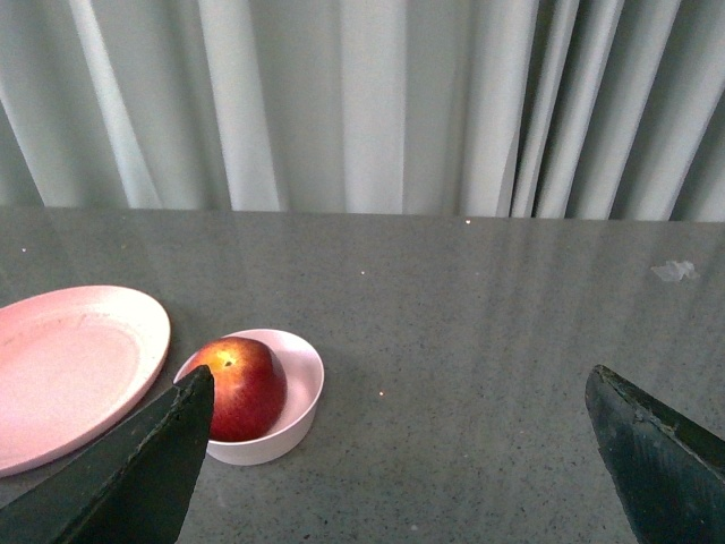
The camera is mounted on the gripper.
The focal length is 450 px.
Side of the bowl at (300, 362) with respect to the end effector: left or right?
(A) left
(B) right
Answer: (A) left
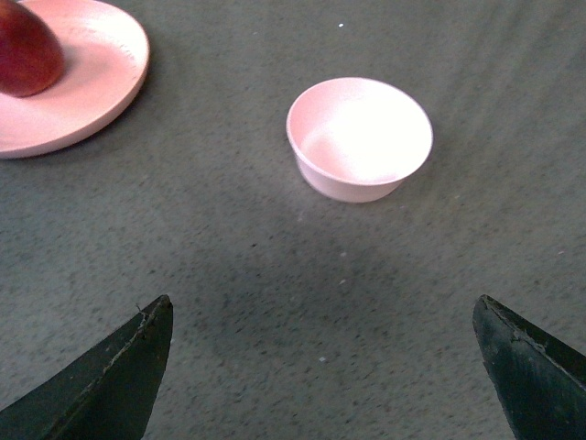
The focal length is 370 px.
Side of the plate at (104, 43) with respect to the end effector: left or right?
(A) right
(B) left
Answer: (B) left
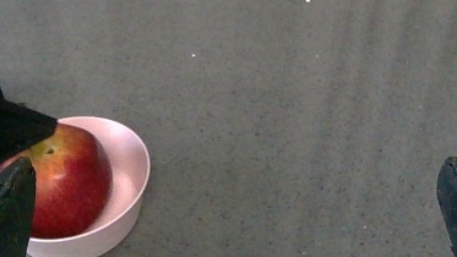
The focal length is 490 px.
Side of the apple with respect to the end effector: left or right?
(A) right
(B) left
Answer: (B) left
